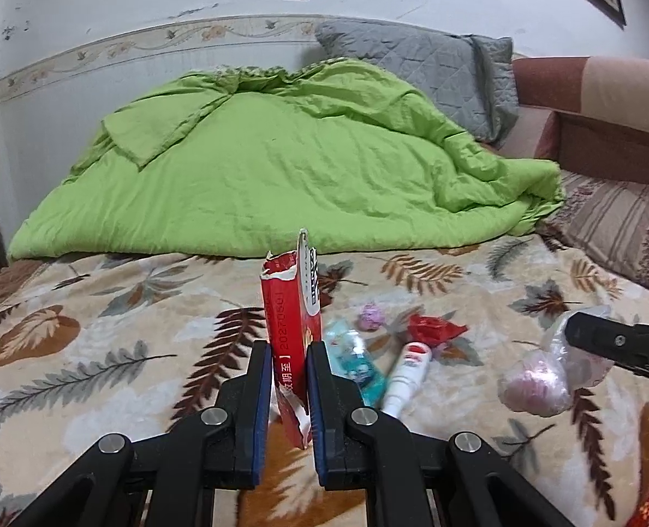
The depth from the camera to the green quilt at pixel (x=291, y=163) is 635 mm.
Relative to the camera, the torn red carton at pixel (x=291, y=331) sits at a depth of 107 mm.
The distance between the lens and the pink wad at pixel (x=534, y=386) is 133 mm.
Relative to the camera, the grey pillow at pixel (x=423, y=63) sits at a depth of 802 mm.
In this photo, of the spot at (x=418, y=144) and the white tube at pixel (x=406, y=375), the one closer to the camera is the white tube at pixel (x=406, y=375).
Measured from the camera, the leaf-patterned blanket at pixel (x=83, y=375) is 264 mm away.
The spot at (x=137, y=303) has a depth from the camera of 392 mm.
